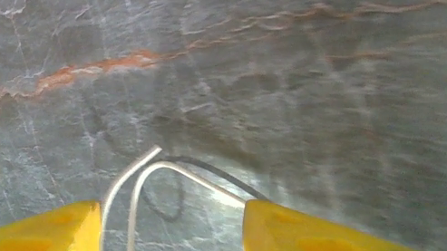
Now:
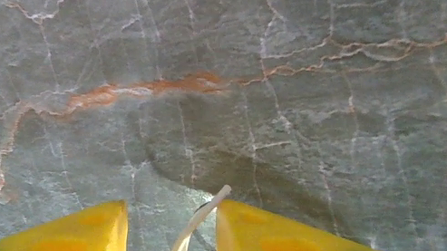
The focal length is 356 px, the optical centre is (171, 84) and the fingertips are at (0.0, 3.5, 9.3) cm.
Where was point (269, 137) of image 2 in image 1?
[194, 101]
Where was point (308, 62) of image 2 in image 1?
[218, 35]
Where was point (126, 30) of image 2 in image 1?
[79, 19]
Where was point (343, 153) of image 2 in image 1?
[250, 109]
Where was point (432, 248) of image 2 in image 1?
[324, 185]
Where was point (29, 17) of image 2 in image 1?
[2, 13]
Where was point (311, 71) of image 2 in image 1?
[220, 42]
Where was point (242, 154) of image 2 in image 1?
[175, 117]
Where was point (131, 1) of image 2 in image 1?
out of view
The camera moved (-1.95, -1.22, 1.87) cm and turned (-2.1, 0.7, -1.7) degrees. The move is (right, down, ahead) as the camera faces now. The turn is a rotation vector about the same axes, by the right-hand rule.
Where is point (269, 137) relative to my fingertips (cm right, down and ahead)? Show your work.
In image 1: (194, 101)
Lens distortion: small
Corrected for the turn = (194, 101) rotated by (2.1, -0.7, 1.7) degrees = (189, 89)
Disparity in x = 189 - 269 = -80 px
Pixels from centre = 189 - 171 = 18 px
Depth = (focal length × move right - pixels from centre × move ahead) / disparity = (356 × (-1.95) - 18 × 1.87) / (-80) = (-694.2 - 33.66) / (-80) = -727.86 / (-80) = 9.1 cm
Right of the camera = (x - centre x) × depth / focal length = (269 - 171) × 9.1 / 356 = 2.5 cm
Down from the camera = (y - centre y) × depth / focal length = (137 - 84) × 9.1 / 356 = 1.4 cm
Offset = (right, down, depth) - fingertips = (2.5, 1.4, 9.1) - (0.0, 3.5, 9.3) = (2.5, -2.1, -0.2) cm
Would closing now pinch that exact spot? no
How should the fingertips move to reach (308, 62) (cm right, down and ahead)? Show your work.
In image 1: (218, 35)
Lens distortion: small
Corrected for the turn = (218, 35) rotated by (2.1, -0.7, 1.7) degrees = (215, 23)
Disparity in x = 215 - 308 = -93 px
Pixels from centre = 215 - 171 = 44 px
Depth = (focal length × move right - pixels from centre × move ahead) / disparity = (356 × (-1.95) - 44 × 1.87) / (-93) = (-694.2 - 82.28) / (-93) = -776.48 / (-93) = 8.3 cm
Right of the camera = (x - centre x) × depth / focal length = (308 - 171) × 8.3 / 356 = 3.2 cm
Down from the camera = (y - centre y) × depth / focal length = (62 - 84) × 8.3 / 356 = -0.5 cm
Offset = (right, down, depth) - fingertips = (3.2, -0.5, 8.3) - (0.0, 3.5, 9.3) = (3.2, -4.0, -1.0) cm
Would closing now pinch that exact spot? no
